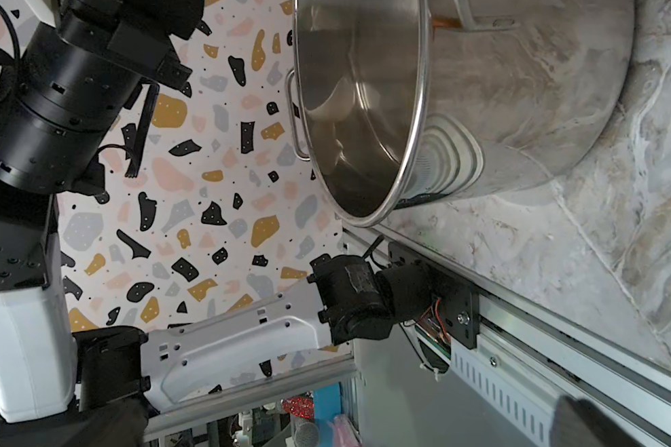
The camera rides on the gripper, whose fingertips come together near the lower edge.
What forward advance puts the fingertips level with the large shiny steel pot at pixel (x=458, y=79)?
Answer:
0.18 m along the approach axis.
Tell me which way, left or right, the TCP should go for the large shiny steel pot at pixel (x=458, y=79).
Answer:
Right, no doubt.
